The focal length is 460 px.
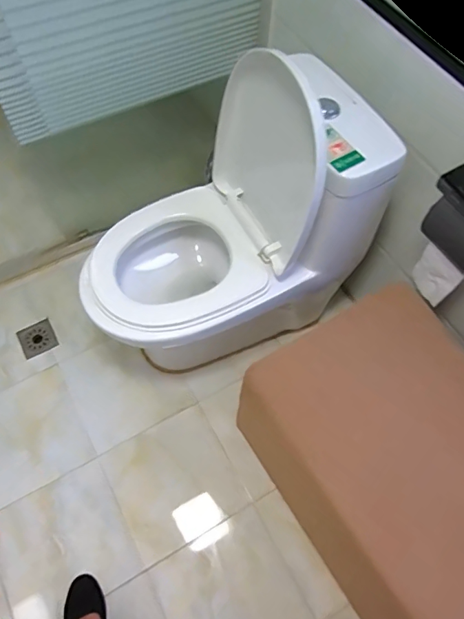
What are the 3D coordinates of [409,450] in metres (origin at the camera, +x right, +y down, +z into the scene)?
(0.448, 0.356, 1.166)

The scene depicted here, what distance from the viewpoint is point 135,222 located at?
1075 mm

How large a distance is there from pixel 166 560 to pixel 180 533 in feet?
0.21

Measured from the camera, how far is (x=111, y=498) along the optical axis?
3.849 feet

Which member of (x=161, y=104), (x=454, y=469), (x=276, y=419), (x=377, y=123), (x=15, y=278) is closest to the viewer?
(x=377, y=123)

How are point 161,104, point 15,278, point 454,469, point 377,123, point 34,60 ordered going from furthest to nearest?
1. point 161,104
2. point 15,278
3. point 454,469
4. point 34,60
5. point 377,123

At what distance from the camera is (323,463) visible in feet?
3.98

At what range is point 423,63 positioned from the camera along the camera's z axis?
1.03 metres

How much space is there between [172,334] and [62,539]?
1.923 feet

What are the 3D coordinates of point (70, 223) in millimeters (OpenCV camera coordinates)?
(-608, -323, 1734)

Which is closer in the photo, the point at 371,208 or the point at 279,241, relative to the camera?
the point at 371,208

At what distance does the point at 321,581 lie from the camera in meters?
1.14

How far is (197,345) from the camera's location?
4.350ft

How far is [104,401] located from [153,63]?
0.89 meters

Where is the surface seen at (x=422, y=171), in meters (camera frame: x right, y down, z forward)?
(0.461, -0.334, 1.116)

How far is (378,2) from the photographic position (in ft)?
3.33

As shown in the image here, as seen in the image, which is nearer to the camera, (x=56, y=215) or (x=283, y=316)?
(x=283, y=316)

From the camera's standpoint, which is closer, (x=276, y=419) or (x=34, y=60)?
(x=34, y=60)

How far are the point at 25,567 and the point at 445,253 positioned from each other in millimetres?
1160

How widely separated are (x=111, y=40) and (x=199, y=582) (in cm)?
126.2

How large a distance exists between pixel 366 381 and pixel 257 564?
0.54m

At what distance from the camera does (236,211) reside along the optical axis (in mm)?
1094

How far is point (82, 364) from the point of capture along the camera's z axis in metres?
1.34
